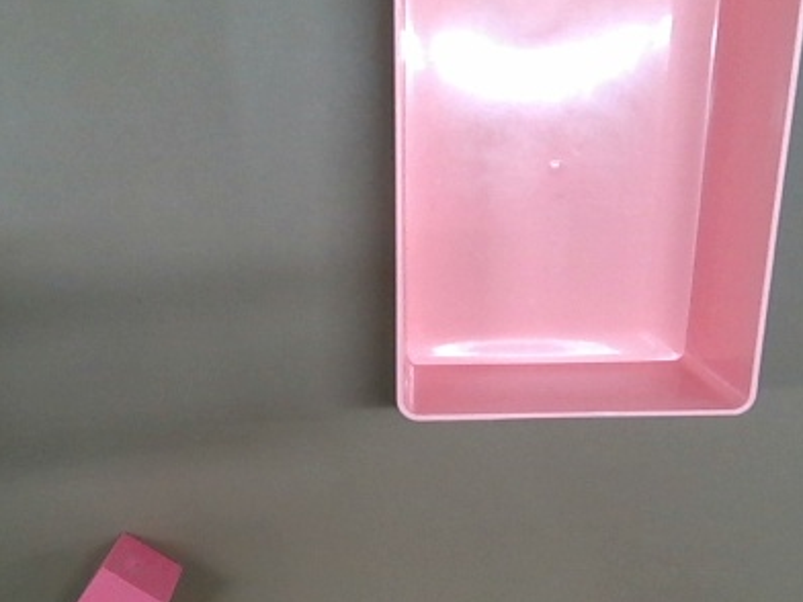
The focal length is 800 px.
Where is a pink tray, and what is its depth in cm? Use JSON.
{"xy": [599, 41], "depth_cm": 55.3}
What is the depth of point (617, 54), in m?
0.555
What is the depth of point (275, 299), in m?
0.612
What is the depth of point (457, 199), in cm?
58.9
